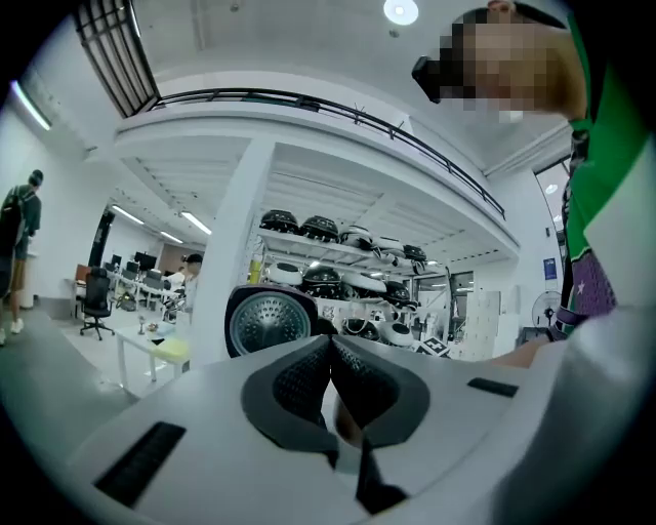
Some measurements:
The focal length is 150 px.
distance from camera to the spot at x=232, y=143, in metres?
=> It's 1.092 m away.
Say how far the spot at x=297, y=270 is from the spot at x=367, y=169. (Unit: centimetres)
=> Around 116.3 cm, point to point.
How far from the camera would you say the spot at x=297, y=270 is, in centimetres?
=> The depth is 121.8 cm.
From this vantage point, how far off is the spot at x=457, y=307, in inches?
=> Its depth is about 161.9 in.
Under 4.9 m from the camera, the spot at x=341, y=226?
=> yes
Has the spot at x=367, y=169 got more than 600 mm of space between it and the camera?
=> yes
